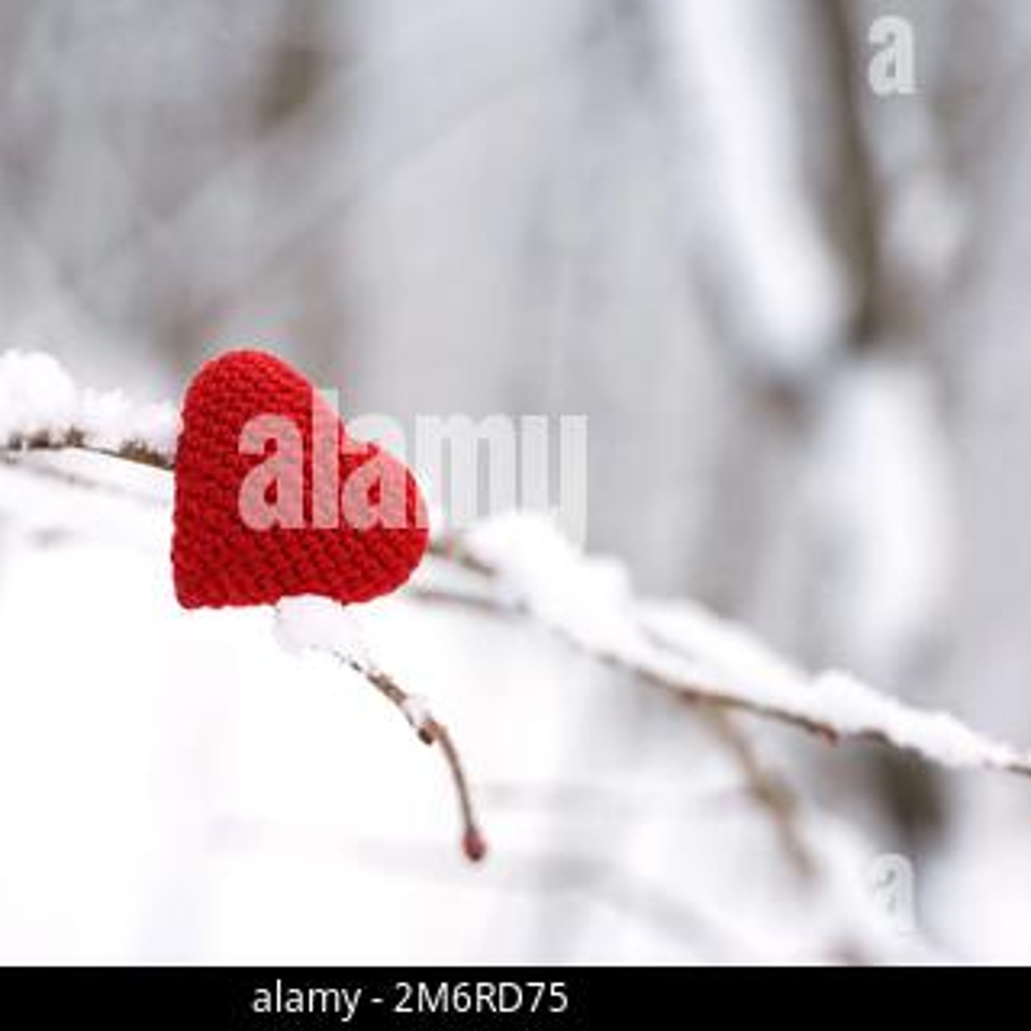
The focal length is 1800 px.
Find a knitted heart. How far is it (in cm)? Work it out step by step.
Pixel: (285, 494)
Endpoints: (185, 404), (388, 591)
Apparent size = sqrt((388 - 185)^2 + (591 - 404)^2) = 276 px
Real size ≈ 5.9 cm
Depth = focal length * real size / apparent size = 1800 * 5.9 / 276 = 38.5 cm
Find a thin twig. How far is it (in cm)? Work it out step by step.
Pixel: (433, 739)
Endpoints: (346, 655), (484, 855)
Apparent size = sqrt((484 - 346)^2 + (855 - 655)^2) = 243 px
Real size ≈ 4.7 cm
Depth = focal length * real size / apparent size = 1800 * 4.7 / 243 = 34.8 cm
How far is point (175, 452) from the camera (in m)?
0.39
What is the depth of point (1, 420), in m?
0.35
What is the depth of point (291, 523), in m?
0.39
